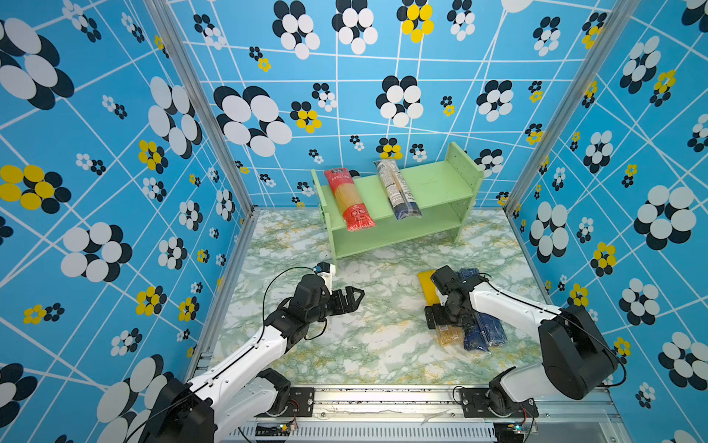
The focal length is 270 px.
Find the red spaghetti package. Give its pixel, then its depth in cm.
(357, 215), 76.8 cm
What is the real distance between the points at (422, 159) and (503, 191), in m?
0.413
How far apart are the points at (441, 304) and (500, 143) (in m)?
0.649
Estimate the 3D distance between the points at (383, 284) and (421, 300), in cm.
14.5
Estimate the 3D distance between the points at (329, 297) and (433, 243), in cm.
54.8
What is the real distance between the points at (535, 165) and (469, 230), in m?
0.342
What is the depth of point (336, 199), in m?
0.847
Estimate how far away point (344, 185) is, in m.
0.866
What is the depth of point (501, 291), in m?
0.586
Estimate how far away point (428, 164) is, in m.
1.001
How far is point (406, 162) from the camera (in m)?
1.096
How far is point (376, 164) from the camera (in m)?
0.960
